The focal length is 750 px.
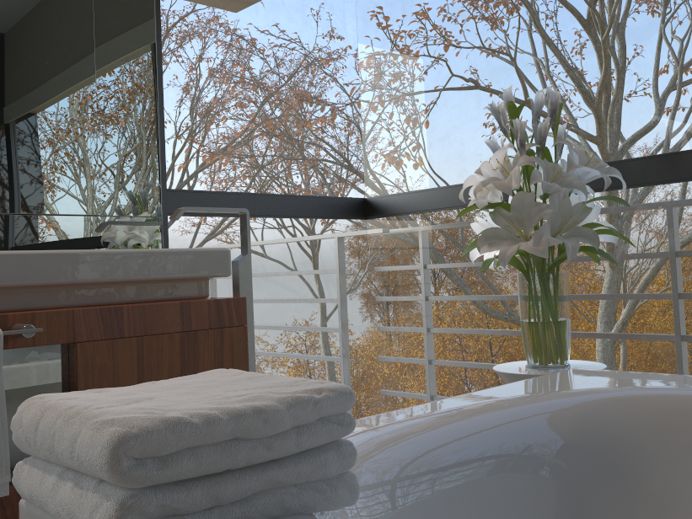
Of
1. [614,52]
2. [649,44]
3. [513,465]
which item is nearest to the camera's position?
[513,465]

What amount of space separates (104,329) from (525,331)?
1.11 meters

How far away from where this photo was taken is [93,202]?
236cm

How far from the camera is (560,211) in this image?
1981 mm

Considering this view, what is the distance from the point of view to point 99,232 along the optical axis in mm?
2394

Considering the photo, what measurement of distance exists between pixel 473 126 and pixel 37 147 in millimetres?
3511

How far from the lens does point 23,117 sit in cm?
223

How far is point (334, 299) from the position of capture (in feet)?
28.1

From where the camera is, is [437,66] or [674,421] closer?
[674,421]

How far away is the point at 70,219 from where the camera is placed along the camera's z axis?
7.64 feet

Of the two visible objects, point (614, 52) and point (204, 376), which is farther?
point (614, 52)

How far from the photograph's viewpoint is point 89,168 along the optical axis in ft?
7.74

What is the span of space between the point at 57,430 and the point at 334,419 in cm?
30

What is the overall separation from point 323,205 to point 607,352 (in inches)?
496

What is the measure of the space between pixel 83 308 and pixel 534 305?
1167 mm

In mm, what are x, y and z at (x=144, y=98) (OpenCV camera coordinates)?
(-678, -541, 2517)

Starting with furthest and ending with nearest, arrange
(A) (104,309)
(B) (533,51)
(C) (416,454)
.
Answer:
(B) (533,51) → (A) (104,309) → (C) (416,454)

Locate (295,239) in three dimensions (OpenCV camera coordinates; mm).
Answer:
(-550, -217, 8151)

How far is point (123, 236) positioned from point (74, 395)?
1591 mm

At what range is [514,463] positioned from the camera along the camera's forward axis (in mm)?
1320

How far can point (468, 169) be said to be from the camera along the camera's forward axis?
525cm

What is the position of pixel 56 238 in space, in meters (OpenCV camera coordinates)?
(-0.88, -0.07, 2.30)

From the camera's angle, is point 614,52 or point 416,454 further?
point 614,52
